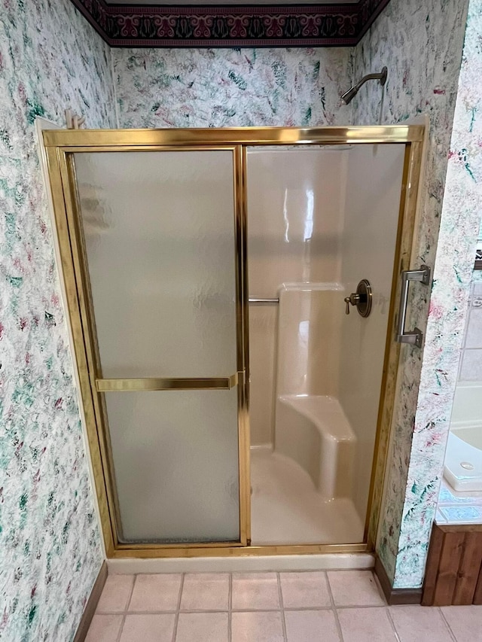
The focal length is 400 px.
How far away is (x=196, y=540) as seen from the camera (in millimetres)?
1631

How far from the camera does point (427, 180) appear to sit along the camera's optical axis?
117 centimetres

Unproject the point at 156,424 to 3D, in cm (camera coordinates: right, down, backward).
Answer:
(-31, 38, -148)

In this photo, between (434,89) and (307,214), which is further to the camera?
(307,214)

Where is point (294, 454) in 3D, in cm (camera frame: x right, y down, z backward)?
(29, 73, -219)

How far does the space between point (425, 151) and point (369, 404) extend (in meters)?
0.95

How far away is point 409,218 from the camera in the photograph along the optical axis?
4.07 ft

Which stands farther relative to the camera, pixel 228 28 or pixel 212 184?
pixel 228 28

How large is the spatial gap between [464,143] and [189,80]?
135 centimetres

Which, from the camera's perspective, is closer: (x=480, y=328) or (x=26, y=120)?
(x=26, y=120)

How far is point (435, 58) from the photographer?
1.11 meters

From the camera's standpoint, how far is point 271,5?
68.3 inches

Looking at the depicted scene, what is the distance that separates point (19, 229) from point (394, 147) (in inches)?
45.5

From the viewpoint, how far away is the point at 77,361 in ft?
4.46

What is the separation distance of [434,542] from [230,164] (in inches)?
56.9

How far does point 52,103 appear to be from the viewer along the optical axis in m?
1.23

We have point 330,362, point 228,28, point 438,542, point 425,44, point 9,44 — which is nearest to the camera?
point 9,44

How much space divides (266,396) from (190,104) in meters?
1.56

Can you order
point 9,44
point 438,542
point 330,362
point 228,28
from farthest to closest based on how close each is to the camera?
point 330,362
point 228,28
point 438,542
point 9,44

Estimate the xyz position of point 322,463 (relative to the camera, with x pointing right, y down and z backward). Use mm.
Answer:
(396, 689, -1935)

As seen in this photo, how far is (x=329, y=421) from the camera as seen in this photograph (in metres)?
2.01

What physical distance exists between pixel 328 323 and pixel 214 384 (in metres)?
0.95

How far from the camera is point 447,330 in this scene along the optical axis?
1194 millimetres
